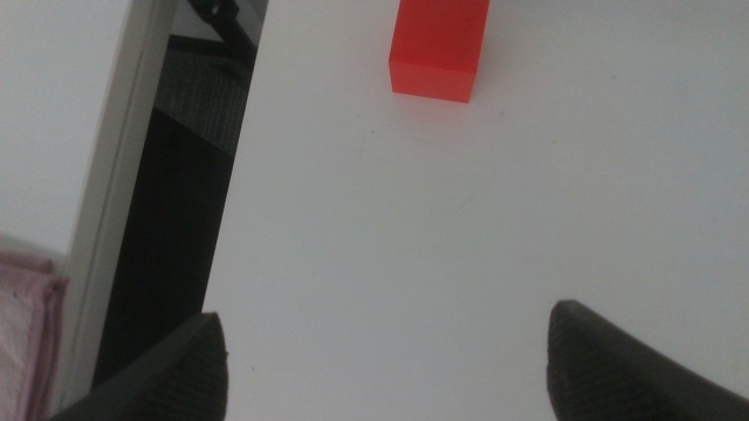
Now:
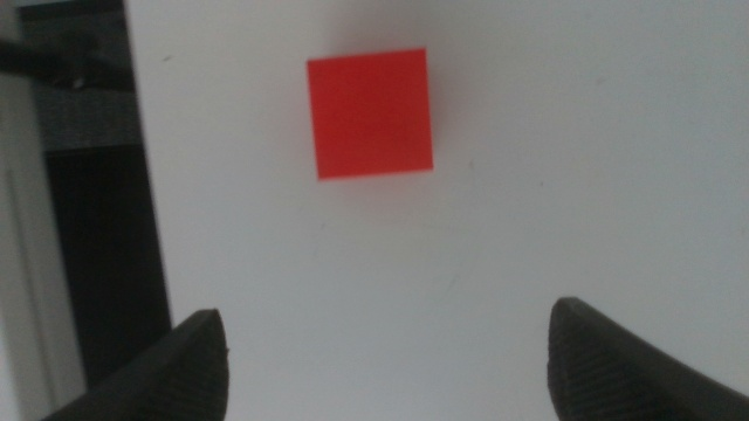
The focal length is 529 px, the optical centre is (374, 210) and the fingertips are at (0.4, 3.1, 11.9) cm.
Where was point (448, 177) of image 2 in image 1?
[482, 117]
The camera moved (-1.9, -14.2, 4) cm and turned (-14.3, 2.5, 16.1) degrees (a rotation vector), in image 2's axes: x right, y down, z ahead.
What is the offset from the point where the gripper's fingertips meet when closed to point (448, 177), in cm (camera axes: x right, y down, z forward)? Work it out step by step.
Match in image 1: (482, 117)
Lens distortion: small
Corrected for the turn = (482, 117) rotated by (14.3, -2.5, -16.1) degrees = (415, -52)
Shift in y = -52 - 177 = -229 px
Pixels from centre = -52 - 210 = -262 px
Depth = (focal length * move down - pixels from centre * move ahead) / shift = (529 * (-14.2) - (-262) * 4) / (-229) = (-7511.8 - (-1048)) / (-229) = -6463.8 / (-229) = 28.2 cm
Right of the camera = (x - centre x) * depth / focal length = (448 - 374) * 28.2 / 529 = 3.9 cm
Down from the camera = (y - centre y) * depth / focal length = (177 - 210) * 28.2 / 529 = -1.8 cm
Offset = (right, down, depth) - fingertips = (3.9, -1.8, 28.2) - (0.4, 3.1, 11.9) = (3.5, -4.9, 16.3) cm
Between the fingers? no
